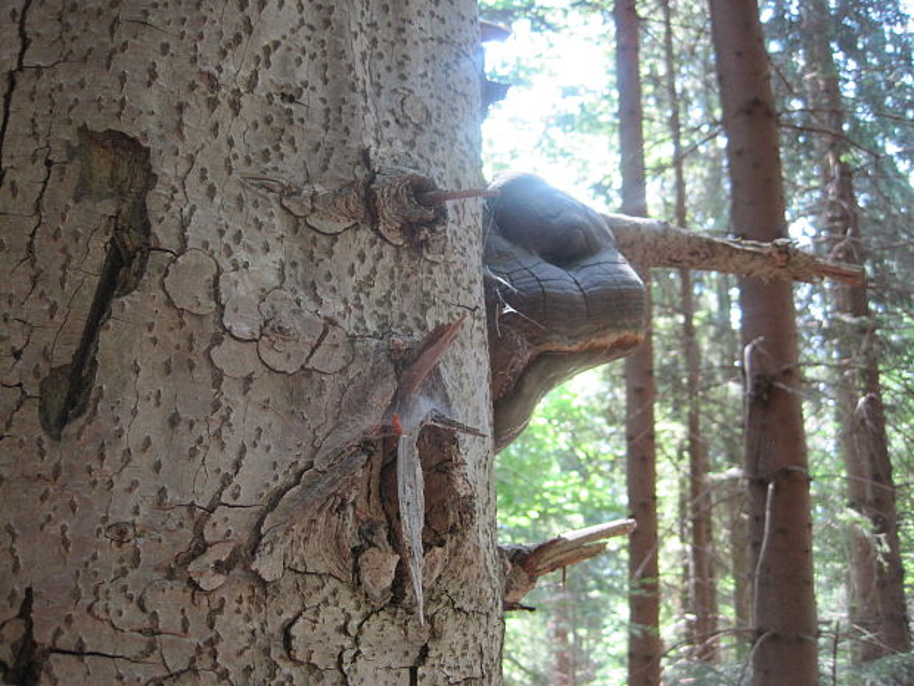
Operator: I want the one farther from the camera, the small branch fork at pixel (555, 556) or the protruding twig at pixel (721, 253). Answer in JSON.
Robot: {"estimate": "protruding twig"}
